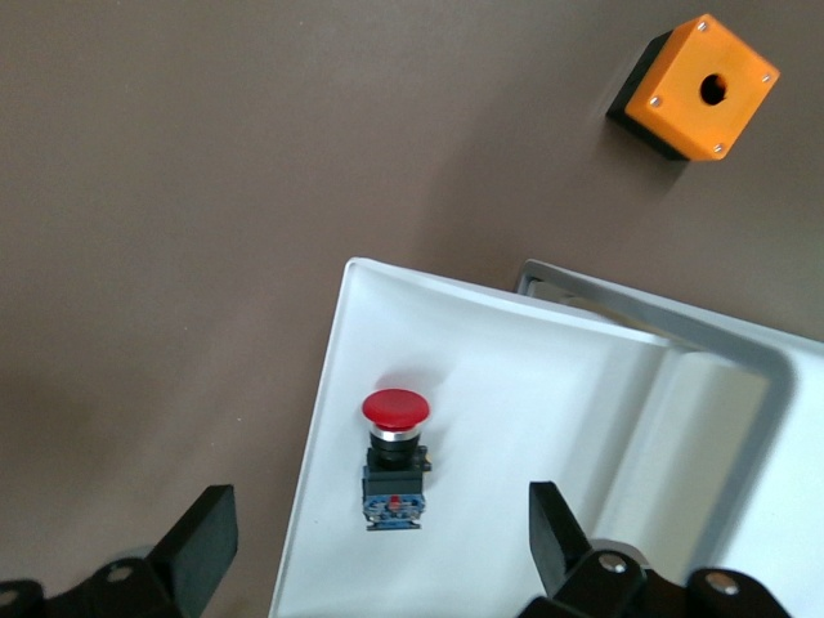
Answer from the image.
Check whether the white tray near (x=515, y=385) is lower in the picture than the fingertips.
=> no
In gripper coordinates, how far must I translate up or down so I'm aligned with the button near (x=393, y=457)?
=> 3.6 cm down
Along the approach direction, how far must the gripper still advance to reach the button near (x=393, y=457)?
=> 11.3 cm
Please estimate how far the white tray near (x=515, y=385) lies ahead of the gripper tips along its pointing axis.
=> 14.1 cm
